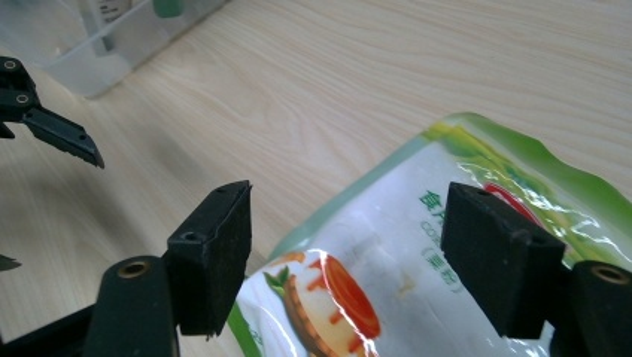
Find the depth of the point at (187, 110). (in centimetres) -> Roughly 29.6 cm.
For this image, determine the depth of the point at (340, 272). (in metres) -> Roughly 0.145 m.
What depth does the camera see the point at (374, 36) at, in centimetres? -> Roughly 28.9 cm.
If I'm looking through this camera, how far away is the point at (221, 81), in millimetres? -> Roughly 307 mm.
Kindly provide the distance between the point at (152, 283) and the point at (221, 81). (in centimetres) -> Roughly 27.8 cm.
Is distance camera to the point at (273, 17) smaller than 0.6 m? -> Yes.
